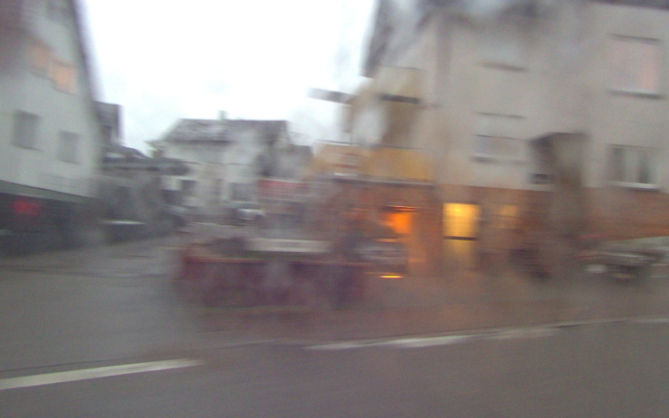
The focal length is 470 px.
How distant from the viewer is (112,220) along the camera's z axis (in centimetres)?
1521

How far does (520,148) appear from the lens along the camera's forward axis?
14957 mm

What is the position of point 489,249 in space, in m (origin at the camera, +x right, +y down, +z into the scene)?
(4.50, 1.15, 13.97)

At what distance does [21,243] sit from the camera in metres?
11.0

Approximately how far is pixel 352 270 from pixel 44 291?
4.92 metres

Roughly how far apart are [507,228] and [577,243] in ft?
13.8

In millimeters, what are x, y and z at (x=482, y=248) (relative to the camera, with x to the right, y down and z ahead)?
(4413, 1125, 14349)

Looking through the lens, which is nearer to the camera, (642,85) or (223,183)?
(223,183)

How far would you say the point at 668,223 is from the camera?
14018mm

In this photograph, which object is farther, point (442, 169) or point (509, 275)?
point (442, 169)

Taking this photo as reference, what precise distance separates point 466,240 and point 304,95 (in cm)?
924

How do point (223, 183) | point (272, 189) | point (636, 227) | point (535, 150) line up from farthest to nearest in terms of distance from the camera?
point (535, 150)
point (636, 227)
point (223, 183)
point (272, 189)

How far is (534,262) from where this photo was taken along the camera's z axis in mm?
13032

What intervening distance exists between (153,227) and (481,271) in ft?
39.2

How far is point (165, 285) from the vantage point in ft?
26.1

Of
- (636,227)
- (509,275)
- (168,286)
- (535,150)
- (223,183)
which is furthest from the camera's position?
(535,150)

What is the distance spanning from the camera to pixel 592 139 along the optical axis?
45.1ft

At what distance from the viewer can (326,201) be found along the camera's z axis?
1362 cm

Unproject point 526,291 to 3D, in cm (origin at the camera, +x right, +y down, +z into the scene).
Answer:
(398, 166, 1004)

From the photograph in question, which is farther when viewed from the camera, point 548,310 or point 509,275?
point 509,275

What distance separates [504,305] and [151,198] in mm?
14350

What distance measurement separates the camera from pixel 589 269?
10.5 metres

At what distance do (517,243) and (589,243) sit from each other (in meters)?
4.02
